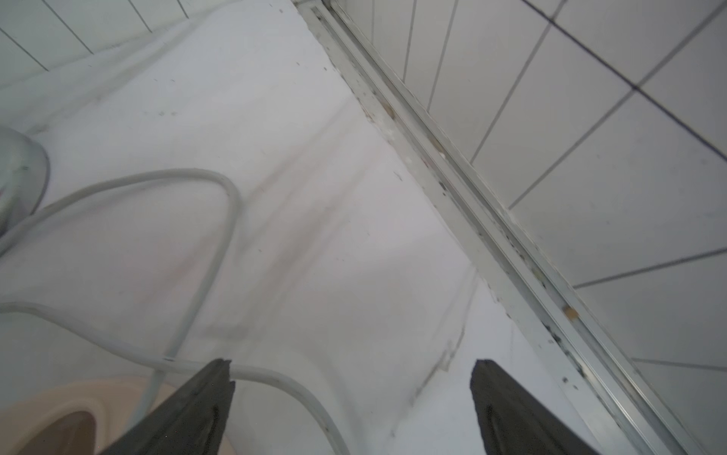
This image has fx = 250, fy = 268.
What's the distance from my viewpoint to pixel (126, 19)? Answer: 31.0 cm
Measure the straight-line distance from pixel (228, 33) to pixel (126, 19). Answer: 12.5 cm
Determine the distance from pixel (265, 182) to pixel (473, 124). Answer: 20.1 cm
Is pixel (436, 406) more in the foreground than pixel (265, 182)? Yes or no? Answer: Yes
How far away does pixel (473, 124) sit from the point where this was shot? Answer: 24.3 cm
